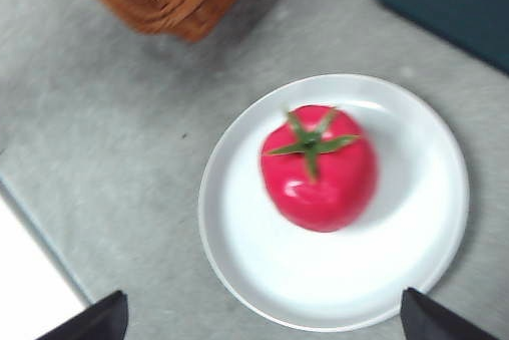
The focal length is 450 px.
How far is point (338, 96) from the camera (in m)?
0.344
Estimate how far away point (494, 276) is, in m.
0.279
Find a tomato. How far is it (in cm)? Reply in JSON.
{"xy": [319, 167], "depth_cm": 27.7}
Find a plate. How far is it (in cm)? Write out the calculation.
Position in the image: (407, 257)
Opposite edges: (198, 203), (469, 203)
Span in pixels = 469 − 198 = 271 px
Real span ≈ 18.8 cm
Depth = focal length × real span ÷ span in pixels = 450 × 18.8 ÷ 271 = 31.2 cm
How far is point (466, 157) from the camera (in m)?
0.306
